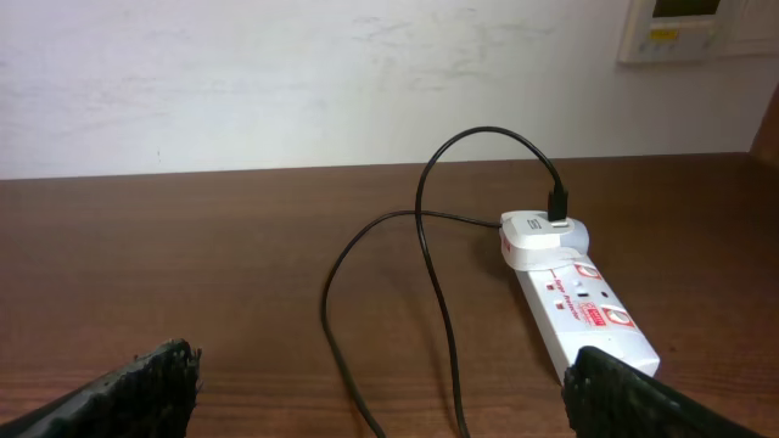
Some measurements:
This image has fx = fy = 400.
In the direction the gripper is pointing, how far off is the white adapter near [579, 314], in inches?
6.6
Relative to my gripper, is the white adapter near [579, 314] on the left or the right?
right
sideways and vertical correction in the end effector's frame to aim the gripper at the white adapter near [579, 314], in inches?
right 5.7 / down 4.6
